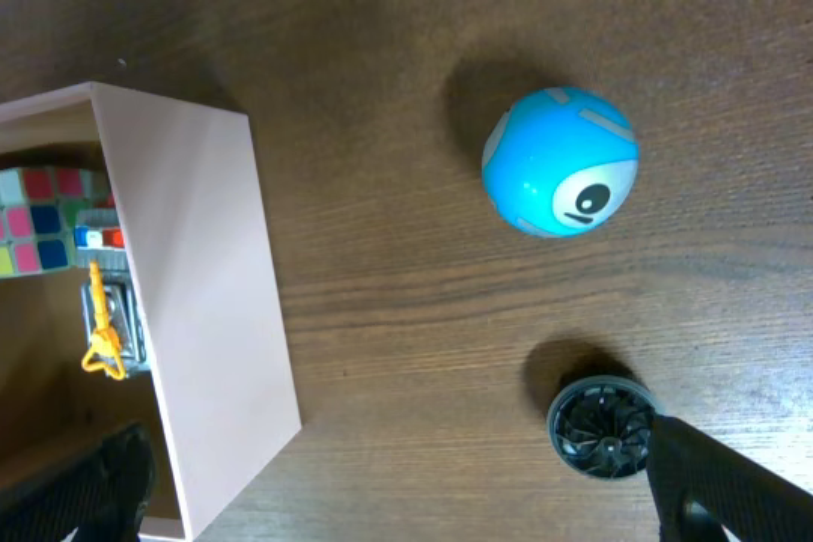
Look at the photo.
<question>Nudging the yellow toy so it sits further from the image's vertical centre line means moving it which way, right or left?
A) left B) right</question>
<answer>A</answer>
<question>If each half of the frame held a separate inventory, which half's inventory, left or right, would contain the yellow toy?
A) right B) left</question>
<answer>B</answer>
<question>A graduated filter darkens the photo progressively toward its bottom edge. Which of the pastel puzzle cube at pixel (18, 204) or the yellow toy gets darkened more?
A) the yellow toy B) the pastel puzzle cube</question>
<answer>A</answer>
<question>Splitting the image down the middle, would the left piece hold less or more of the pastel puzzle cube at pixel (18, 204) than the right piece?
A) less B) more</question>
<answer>B</answer>
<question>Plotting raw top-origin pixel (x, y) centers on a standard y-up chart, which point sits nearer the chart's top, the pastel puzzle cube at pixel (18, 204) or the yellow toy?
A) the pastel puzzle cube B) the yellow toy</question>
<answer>B</answer>
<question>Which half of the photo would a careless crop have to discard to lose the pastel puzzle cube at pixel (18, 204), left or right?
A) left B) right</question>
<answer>A</answer>
